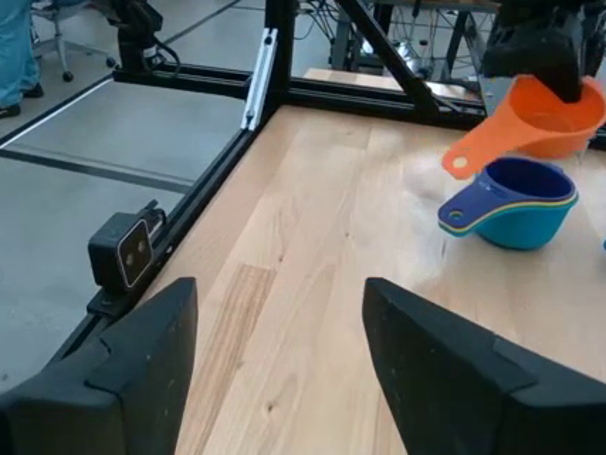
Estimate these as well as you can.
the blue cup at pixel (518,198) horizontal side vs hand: Right.
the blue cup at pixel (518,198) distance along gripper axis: 27.9 cm.
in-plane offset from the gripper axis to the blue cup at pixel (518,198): Right by 22.3 cm / down by 6.1 cm.
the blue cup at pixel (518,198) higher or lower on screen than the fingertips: Higher.
